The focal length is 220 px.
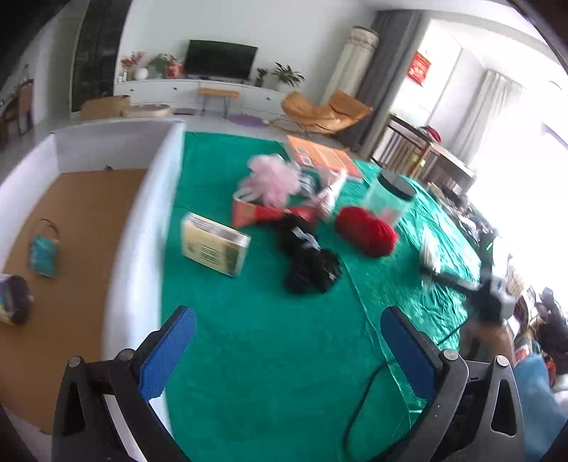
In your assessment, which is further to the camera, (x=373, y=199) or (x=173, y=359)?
(x=373, y=199)

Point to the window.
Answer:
(525,170)

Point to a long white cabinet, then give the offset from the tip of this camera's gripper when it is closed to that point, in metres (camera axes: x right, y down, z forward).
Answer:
(186,95), offset (-1.219, -1.830, 1.846)

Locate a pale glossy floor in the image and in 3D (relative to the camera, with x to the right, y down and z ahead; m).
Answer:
[212, 120], at (-0.812, -1.336, 2.001)

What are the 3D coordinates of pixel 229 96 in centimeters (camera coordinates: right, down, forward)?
(-65.9, -167.3, 200.1)

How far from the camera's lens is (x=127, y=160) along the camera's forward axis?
0.31 m

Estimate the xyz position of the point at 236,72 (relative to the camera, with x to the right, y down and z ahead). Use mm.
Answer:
(-640, -2131, 2050)

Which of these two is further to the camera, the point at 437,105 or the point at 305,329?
the point at 437,105

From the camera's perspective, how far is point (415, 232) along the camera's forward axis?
1.624 feet

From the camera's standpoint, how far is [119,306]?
101 millimetres

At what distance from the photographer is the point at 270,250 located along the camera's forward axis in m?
0.31

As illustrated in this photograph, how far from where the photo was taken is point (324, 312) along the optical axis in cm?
26.4

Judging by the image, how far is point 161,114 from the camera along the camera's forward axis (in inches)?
72.55

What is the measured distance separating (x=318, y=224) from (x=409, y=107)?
2757 millimetres

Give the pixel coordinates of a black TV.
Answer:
(222,62)

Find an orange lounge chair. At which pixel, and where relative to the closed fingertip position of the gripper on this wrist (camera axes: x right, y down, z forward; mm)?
(323,110), offset (333, -1284, 1623)

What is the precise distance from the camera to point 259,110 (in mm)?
2381

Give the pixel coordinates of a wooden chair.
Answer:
(408, 141)

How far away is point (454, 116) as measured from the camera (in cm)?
211.1

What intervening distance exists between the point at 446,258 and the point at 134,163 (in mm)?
757

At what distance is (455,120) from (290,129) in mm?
2572

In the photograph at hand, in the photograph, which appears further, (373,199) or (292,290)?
(373,199)

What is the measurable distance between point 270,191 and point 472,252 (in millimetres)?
765
